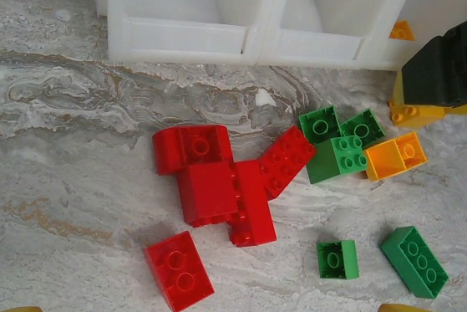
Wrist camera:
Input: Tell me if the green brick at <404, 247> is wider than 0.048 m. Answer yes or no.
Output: No.
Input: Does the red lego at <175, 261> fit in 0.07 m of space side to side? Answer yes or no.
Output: Yes.
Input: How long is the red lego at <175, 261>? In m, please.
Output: 0.047
